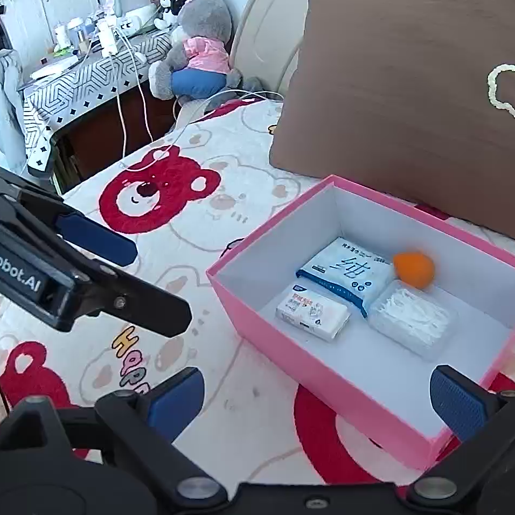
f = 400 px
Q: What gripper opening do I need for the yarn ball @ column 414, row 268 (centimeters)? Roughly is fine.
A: about 5 centimeters
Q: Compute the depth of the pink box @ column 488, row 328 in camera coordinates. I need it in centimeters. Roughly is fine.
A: about 43 centimeters
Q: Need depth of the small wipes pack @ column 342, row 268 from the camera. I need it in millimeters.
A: about 502 millimeters
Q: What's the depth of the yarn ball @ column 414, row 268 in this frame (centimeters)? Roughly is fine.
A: about 45 centimeters
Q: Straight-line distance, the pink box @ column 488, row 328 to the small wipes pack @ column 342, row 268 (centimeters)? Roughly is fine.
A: about 19 centimeters
